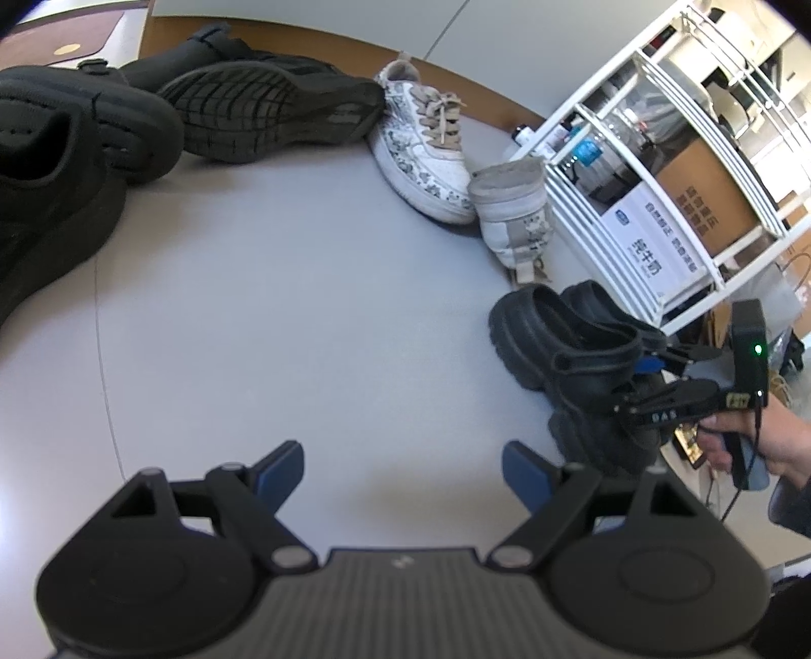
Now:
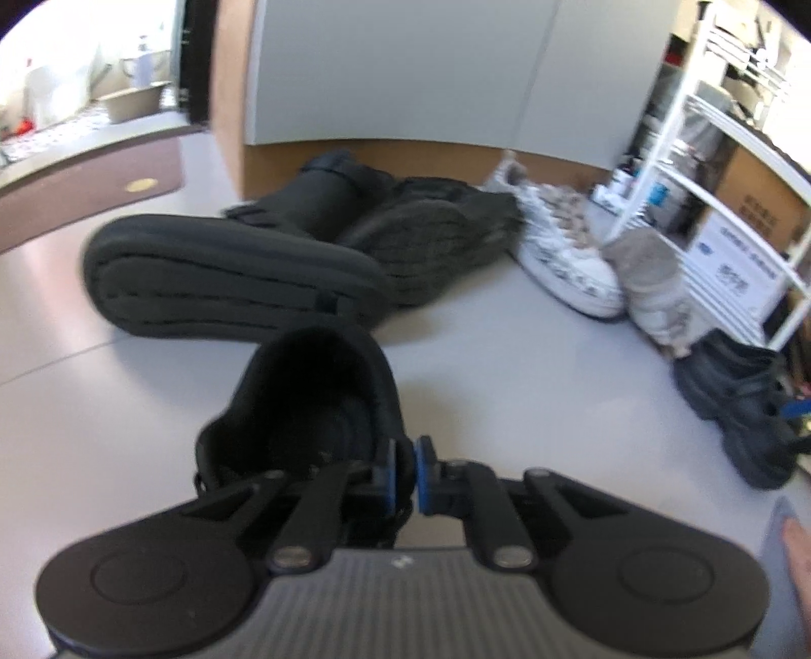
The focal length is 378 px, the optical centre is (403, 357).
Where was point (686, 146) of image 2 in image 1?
[637, 120]
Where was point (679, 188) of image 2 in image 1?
[617, 157]
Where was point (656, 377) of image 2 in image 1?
[488, 302]
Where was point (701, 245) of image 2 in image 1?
[617, 212]
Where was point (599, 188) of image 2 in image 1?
[525, 129]
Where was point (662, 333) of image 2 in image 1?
[505, 252]
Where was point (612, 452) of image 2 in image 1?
[382, 349]
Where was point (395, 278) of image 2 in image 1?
[199, 129]
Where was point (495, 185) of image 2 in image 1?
[376, 79]
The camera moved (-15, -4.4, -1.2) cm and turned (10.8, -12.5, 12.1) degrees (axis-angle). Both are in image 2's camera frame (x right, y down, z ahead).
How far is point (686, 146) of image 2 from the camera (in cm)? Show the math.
In image 1: (637, 120)
Lens distortion: too large to triangulate
Depth by eye ≈ 69.8 cm
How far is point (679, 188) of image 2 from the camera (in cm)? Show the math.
In image 1: (617, 157)
Lens distortion: too large to triangulate
Depth by eye ≈ 78.5 cm
